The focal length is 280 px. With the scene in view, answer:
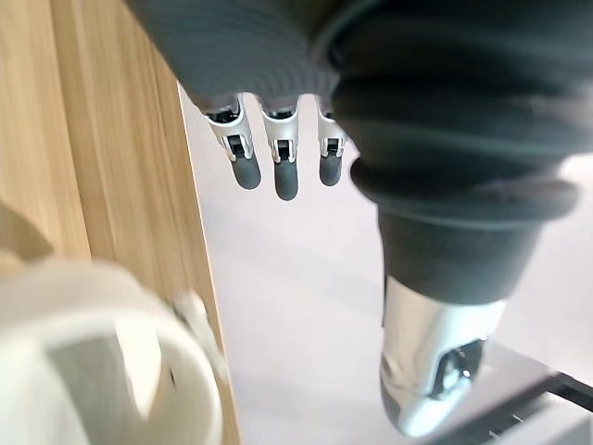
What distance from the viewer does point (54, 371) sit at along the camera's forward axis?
116 millimetres

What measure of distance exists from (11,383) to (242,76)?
135 millimetres

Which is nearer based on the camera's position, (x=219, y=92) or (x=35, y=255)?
(x=219, y=92)

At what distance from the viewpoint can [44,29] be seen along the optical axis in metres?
0.14

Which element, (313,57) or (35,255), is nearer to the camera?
(313,57)

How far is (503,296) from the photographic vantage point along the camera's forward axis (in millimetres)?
76

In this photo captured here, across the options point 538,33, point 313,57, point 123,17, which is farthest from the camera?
point 123,17

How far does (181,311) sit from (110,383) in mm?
44

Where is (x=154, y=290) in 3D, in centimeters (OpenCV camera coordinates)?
(-8.8, 3.5, 16.2)

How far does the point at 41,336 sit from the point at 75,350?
3.6 cm

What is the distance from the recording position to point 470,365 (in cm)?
7.0

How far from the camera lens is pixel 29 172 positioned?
0.14 metres

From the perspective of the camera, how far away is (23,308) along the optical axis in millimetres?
95

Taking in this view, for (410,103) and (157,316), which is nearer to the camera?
(410,103)

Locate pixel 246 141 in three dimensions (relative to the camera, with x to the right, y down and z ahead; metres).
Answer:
(-0.032, -0.048, 0.152)

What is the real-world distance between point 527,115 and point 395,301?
0.05 meters

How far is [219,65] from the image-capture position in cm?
6.8

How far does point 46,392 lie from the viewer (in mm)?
112

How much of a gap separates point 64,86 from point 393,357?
0.659ft

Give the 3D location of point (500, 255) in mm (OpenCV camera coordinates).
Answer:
(36, 5, 51)

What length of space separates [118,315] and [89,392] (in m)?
0.06

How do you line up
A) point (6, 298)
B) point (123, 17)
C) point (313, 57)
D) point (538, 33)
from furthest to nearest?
point (123, 17) > point (6, 298) > point (313, 57) > point (538, 33)

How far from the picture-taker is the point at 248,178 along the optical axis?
0.603 feet
